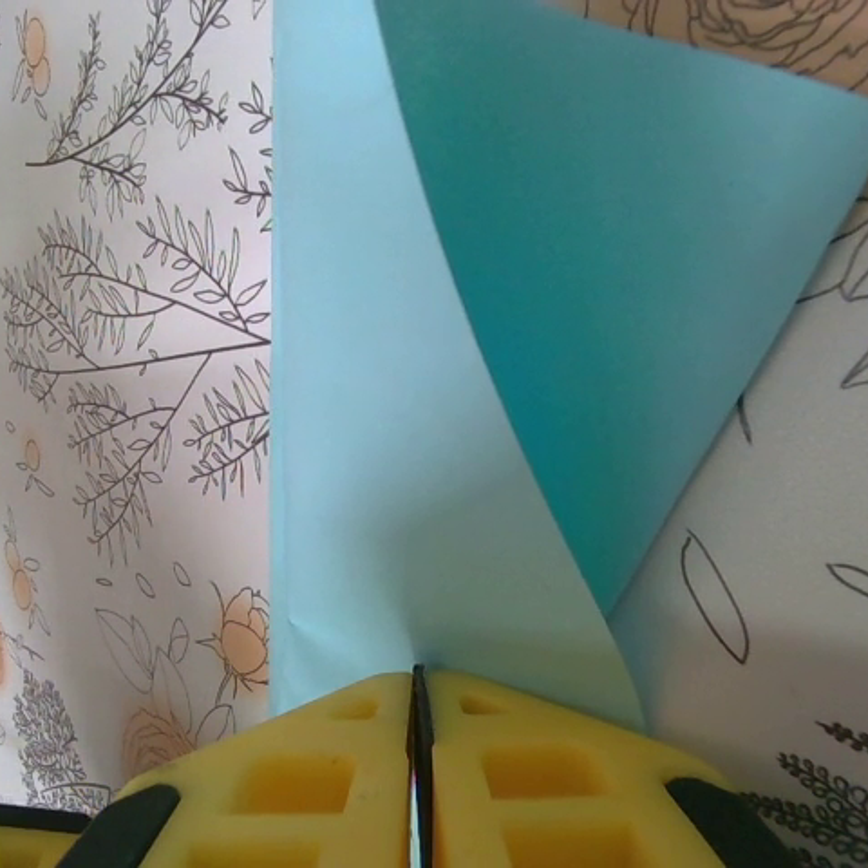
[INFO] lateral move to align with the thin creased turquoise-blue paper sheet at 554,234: 1.4 centimetres to the right
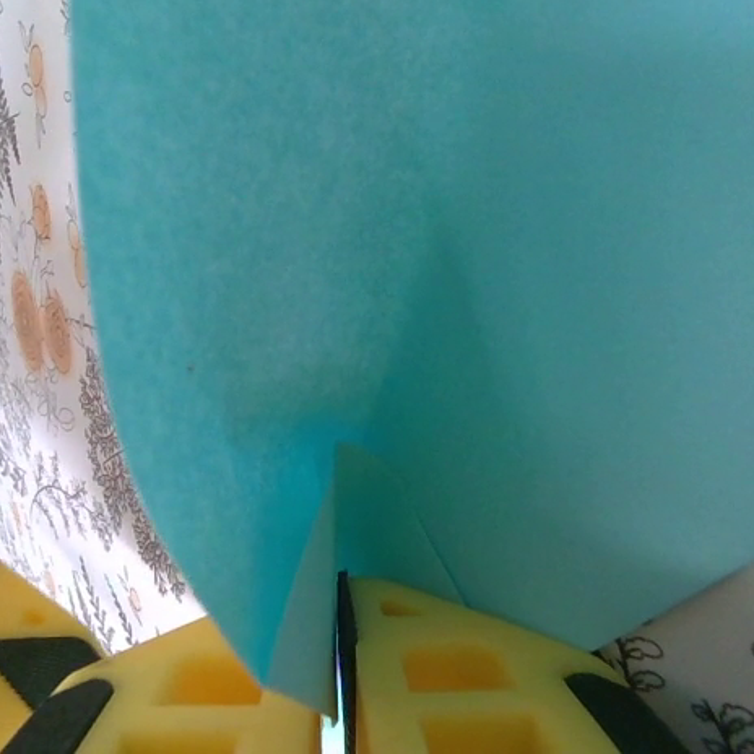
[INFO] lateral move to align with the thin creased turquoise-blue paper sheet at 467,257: 1.4 centimetres to the right
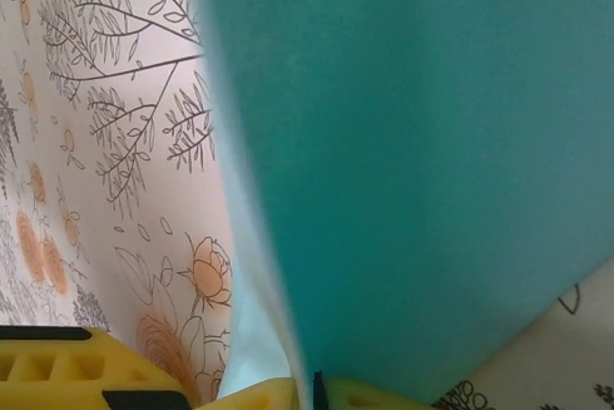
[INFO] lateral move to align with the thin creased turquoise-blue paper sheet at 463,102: 1.8 centimetres to the right
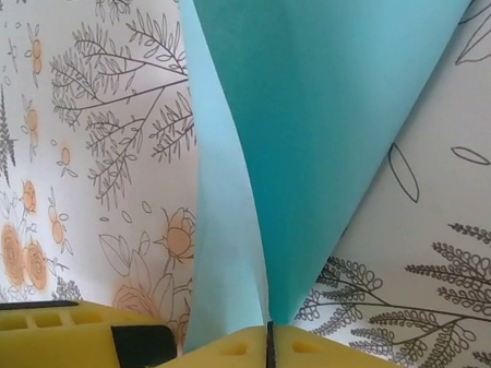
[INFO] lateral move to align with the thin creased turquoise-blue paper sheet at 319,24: 1.1 centimetres to the right
